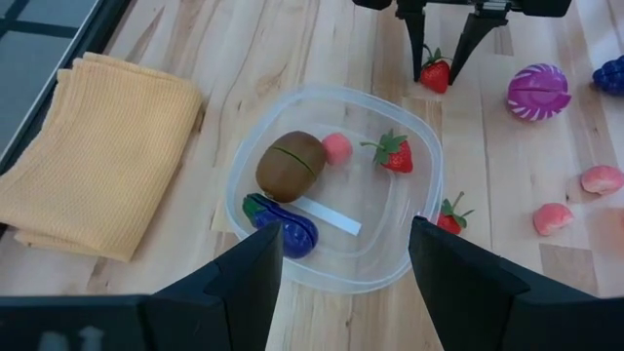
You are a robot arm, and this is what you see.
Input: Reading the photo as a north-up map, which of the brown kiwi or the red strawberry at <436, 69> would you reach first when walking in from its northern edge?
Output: The red strawberry
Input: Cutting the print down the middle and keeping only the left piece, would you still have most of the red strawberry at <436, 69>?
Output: No
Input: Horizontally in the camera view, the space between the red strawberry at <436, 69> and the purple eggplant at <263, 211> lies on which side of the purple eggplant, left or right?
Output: Right
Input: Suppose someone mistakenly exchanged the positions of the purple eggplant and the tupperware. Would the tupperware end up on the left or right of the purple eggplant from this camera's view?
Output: Left
